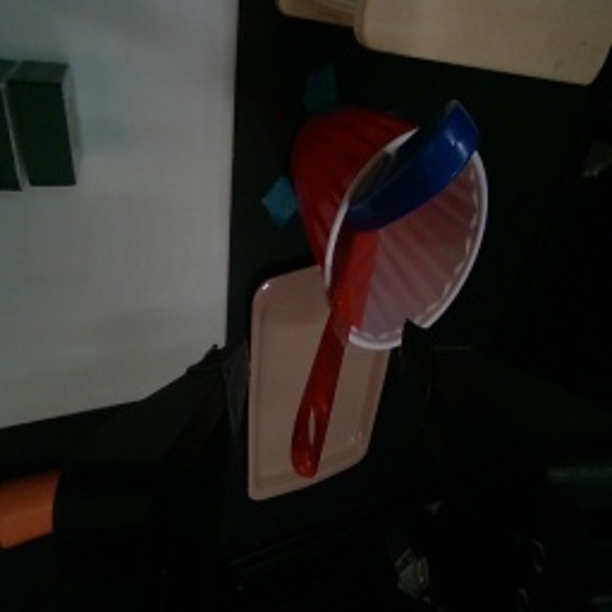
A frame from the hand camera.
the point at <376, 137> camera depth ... 0.20 m.
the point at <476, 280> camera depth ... 0.43 m.
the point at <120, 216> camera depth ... 0.25 m.
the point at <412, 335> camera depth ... 0.13 m.
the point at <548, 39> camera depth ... 0.20 m.
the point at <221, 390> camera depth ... 0.11 m.
